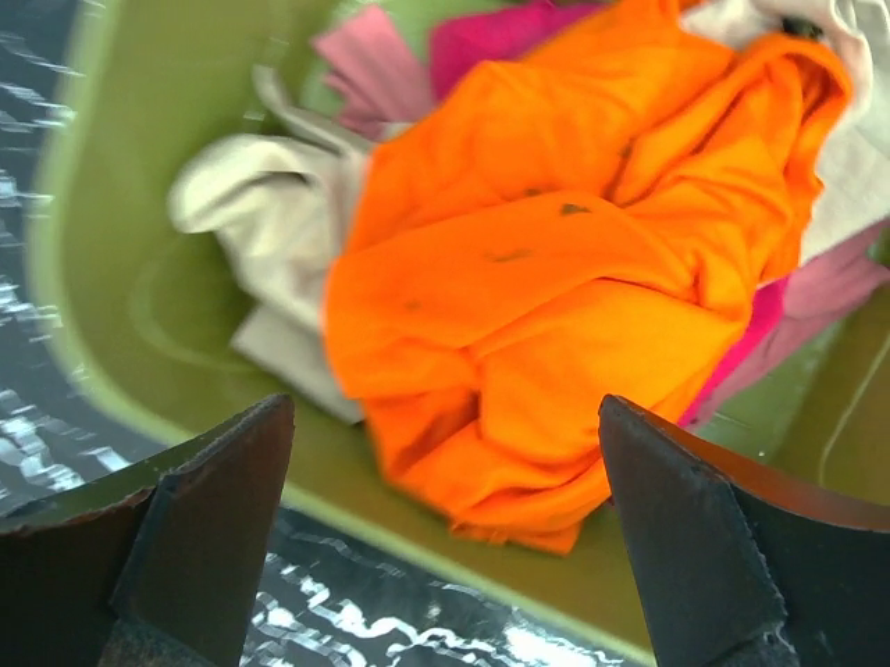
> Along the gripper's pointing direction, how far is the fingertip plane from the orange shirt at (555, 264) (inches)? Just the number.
2.7
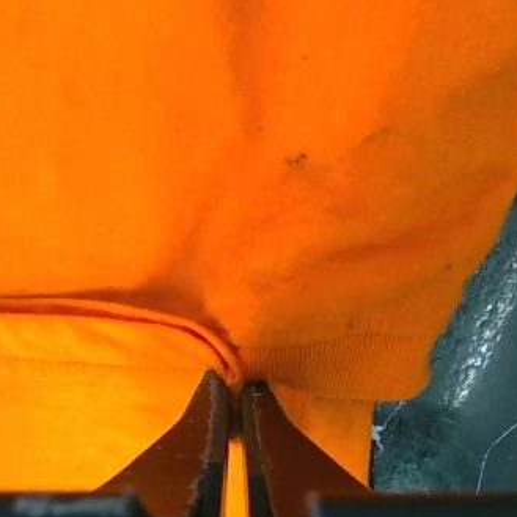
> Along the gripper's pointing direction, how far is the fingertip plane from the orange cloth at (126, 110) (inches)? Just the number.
1.6
